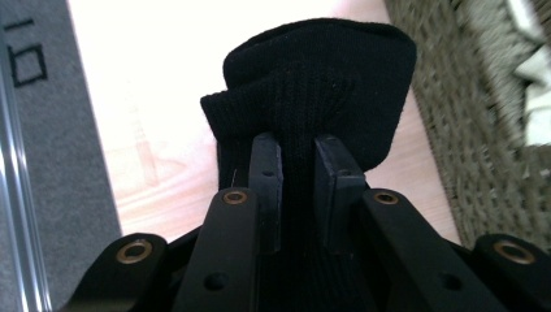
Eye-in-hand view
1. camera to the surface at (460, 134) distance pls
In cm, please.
17.5 centimeters.
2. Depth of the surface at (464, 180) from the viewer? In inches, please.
7.2 inches.
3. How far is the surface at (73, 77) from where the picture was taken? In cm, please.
89.8 centimeters.
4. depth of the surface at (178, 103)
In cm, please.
21.8 centimeters.
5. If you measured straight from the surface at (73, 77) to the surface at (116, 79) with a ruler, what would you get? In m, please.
0.878 meters.
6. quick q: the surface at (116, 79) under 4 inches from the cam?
No.
